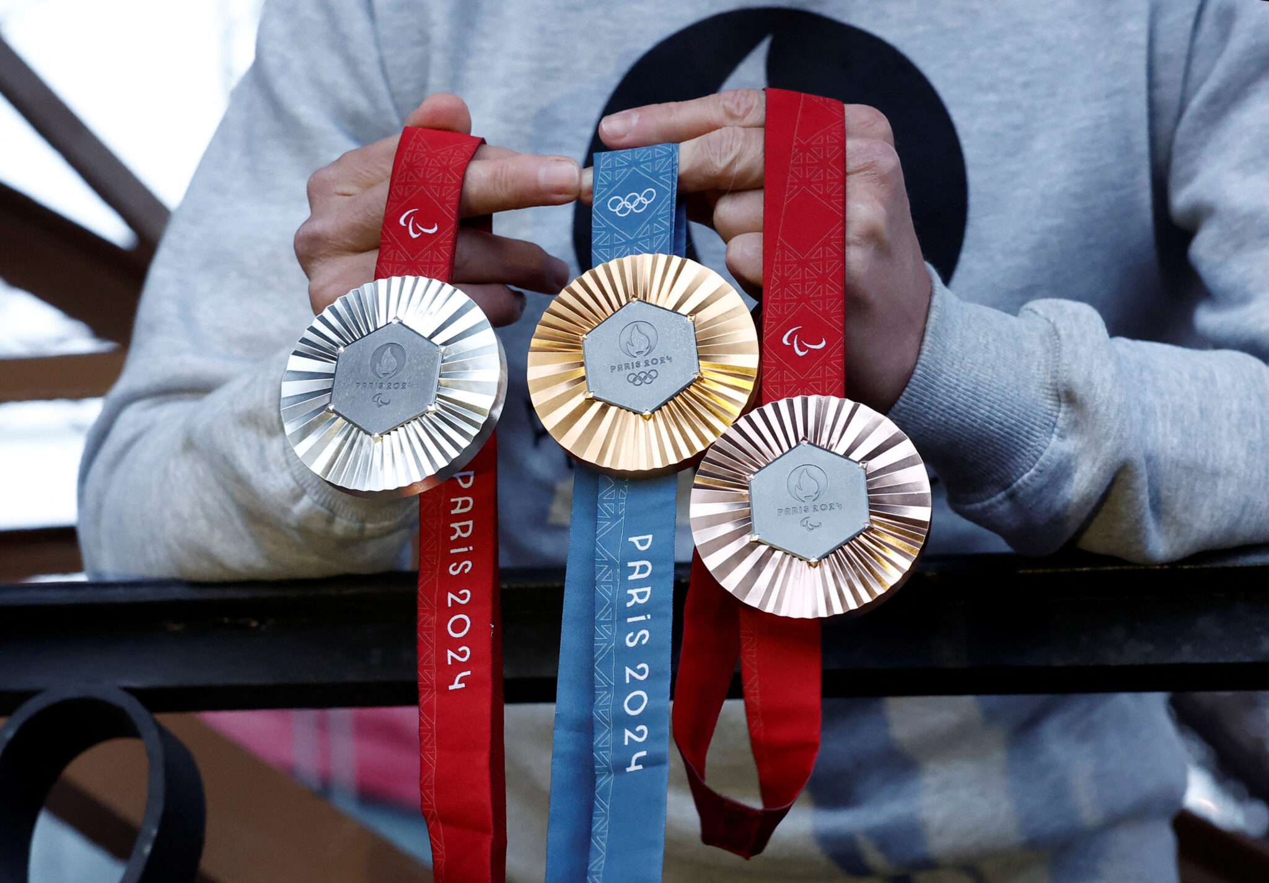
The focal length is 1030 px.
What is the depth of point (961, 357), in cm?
40.8
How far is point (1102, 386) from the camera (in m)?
0.414
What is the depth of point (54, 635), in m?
0.432
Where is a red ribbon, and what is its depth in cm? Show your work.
Location: (782, 375)
Opposite edges: (731, 850), (813, 95)
Span in the image = √((813 − 731)² + (850 − 95)²) = 759 px
True span ≈ 27.0 cm
Depth = focal length × true span ÷ span in the image = 1030 × 27.0 ÷ 759 = 36.6 cm
